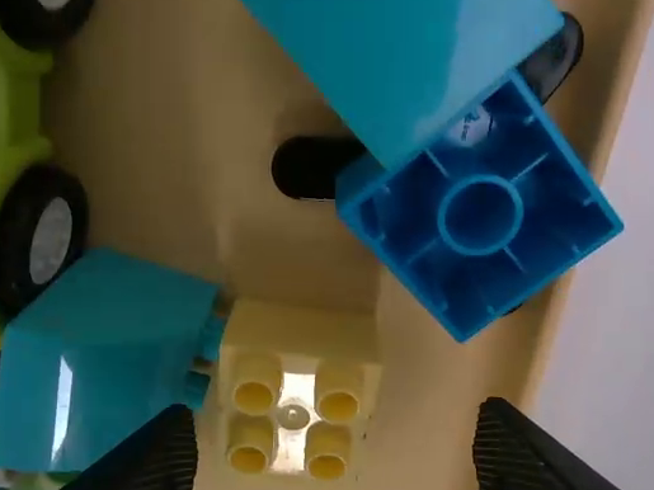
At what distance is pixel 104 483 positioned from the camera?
64 millimetres

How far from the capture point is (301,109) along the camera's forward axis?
0.098m

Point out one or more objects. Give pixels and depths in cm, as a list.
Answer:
- glossy teal angular block (100, 359): 8.8 cm
- pale yellow square block (300, 384): 9.7 cm
- hollow blue block (483, 213): 8.1 cm

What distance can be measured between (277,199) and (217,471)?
0.080 metres

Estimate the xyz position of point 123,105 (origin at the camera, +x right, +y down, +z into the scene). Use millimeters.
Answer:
(-40, -28, 99)

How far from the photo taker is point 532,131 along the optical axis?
7.5cm

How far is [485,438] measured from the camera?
0.089 metres

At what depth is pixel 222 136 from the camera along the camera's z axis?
101 mm

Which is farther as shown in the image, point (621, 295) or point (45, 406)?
point (621, 295)

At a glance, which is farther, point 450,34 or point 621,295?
point 621,295

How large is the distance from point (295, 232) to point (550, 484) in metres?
0.067

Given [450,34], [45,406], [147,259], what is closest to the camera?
[450,34]

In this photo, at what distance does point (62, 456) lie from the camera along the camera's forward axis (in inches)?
3.54

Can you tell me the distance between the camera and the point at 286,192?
3.98 inches

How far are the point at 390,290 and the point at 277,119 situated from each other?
45 mm

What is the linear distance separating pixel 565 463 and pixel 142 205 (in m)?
0.091

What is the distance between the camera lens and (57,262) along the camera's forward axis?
0.098m

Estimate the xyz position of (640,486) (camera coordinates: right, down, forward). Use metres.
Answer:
(0.089, 0.069, 0.137)
